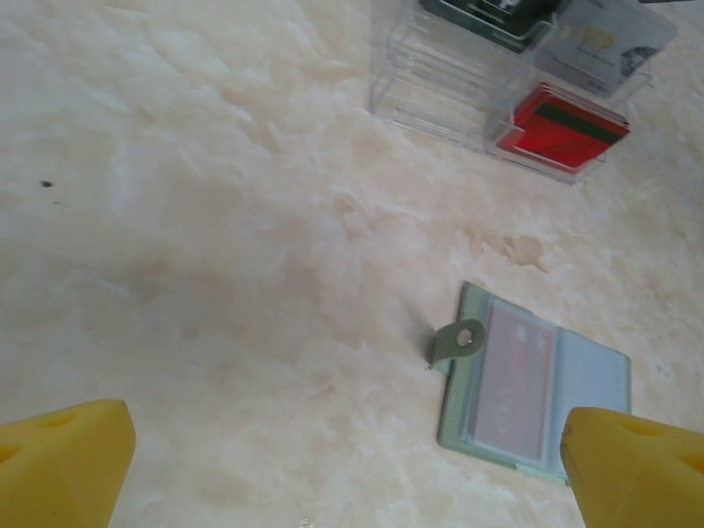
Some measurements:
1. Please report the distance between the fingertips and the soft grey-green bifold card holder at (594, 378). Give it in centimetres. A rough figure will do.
About 28 cm
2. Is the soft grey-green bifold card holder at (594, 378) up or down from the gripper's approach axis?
Down
